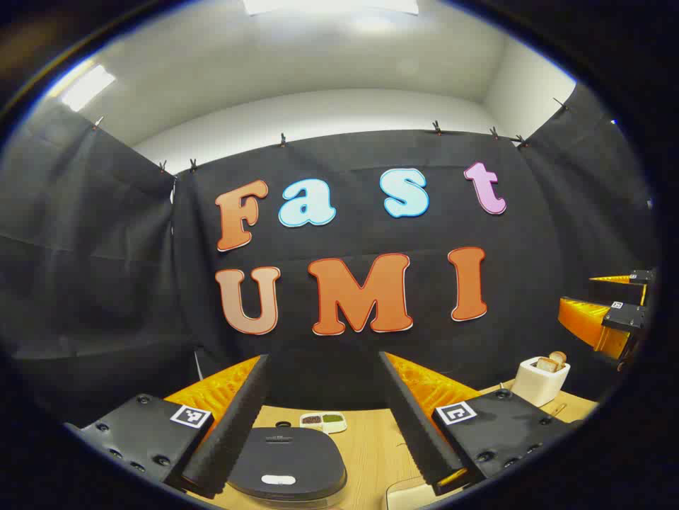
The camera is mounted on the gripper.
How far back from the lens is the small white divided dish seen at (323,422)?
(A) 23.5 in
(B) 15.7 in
(A)
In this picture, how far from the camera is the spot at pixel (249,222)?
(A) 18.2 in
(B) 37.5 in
(B)
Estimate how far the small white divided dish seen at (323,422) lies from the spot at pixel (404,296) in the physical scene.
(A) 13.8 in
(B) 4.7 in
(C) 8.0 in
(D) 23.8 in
(D)
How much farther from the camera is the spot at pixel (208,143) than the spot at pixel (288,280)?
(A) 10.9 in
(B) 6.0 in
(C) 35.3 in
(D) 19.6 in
(D)
